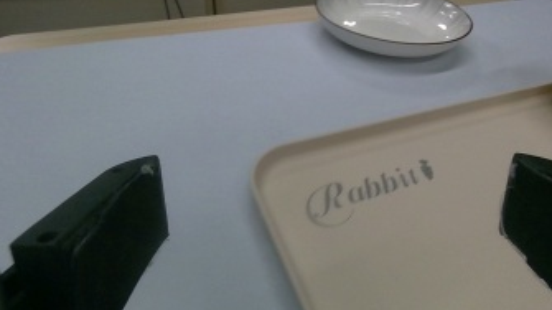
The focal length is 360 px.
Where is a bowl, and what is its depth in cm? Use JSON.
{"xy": [392, 20], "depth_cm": 46.3}
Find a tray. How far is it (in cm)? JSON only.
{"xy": [378, 193], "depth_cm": 23.8}
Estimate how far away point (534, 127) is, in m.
0.308
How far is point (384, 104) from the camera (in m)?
0.324
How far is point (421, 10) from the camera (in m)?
0.462
